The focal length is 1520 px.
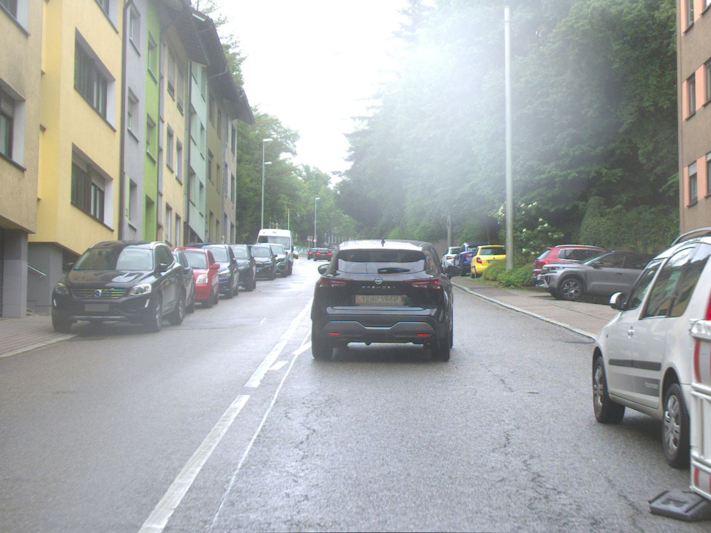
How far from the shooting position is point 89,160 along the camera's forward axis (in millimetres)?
37714

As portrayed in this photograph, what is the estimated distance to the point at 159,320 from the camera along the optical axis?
27266 millimetres

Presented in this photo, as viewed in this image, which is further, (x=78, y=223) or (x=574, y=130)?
(x=574, y=130)

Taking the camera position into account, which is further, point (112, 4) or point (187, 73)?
point (187, 73)

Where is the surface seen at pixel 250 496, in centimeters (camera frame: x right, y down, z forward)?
(-64, 140, 933)

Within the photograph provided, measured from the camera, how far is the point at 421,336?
62.0 ft

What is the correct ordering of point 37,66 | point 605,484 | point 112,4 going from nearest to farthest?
point 605,484, point 37,66, point 112,4

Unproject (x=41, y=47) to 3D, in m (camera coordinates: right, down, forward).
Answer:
(-6.42, -4.45, 31.25)

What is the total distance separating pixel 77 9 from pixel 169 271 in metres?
9.45

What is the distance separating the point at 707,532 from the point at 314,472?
3.16 metres

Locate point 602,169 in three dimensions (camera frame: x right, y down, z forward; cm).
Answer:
(908, -356, 5574)

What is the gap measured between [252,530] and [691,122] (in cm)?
4104

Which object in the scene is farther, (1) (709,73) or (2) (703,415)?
(1) (709,73)

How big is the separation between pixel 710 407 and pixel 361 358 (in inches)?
472

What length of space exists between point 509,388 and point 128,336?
11.4 meters

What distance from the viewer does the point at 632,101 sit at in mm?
56949

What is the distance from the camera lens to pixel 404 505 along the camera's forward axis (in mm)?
9048

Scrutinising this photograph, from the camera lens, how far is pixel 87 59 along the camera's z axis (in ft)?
118

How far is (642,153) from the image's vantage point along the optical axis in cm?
5684

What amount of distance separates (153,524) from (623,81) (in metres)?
50.3

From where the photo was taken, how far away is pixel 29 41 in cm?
3023

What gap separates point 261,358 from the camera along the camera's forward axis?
66.8 ft

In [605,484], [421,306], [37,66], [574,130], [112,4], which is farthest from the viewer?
[574,130]
